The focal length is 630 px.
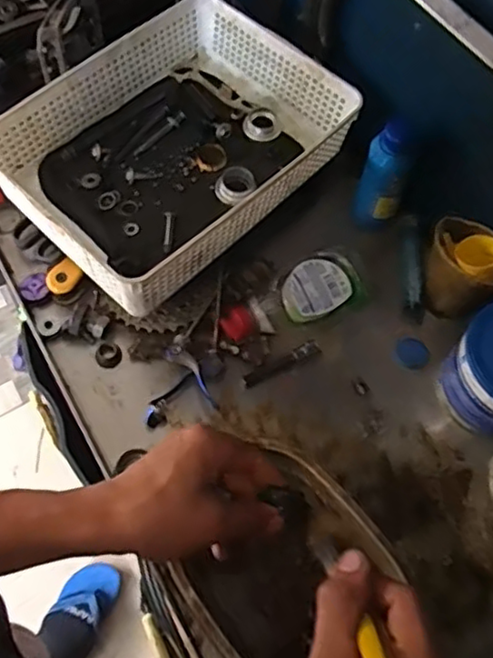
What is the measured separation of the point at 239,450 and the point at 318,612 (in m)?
0.110

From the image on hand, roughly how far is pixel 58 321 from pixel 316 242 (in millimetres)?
298

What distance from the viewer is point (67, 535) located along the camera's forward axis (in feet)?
1.313

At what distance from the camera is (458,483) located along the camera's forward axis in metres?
0.611

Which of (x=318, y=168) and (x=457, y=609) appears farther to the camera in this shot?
(x=318, y=168)

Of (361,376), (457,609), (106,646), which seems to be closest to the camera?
(457,609)

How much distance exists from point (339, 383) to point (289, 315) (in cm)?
8.3

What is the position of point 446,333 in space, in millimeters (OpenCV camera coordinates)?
(207, 2, 671)

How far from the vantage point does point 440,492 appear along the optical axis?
2.004 ft

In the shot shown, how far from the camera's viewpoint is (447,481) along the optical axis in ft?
2.011

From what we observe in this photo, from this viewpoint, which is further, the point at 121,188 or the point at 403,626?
the point at 121,188

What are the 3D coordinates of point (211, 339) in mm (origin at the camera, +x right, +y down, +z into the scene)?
(-35, 9, 626)

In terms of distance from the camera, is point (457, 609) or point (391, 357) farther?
point (391, 357)

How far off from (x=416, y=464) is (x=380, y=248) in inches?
9.51

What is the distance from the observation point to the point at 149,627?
0.817 m

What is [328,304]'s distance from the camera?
634 millimetres

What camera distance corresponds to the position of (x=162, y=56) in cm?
70.4

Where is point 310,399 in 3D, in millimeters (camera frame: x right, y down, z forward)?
(61, 66, 627)

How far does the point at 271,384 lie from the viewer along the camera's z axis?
63.8 cm

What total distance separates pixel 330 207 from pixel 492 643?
440mm

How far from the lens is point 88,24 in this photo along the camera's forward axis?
0.659 meters

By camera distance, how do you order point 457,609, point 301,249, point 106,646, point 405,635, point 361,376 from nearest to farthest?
point 405,635
point 457,609
point 361,376
point 301,249
point 106,646

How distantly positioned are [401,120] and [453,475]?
0.345m
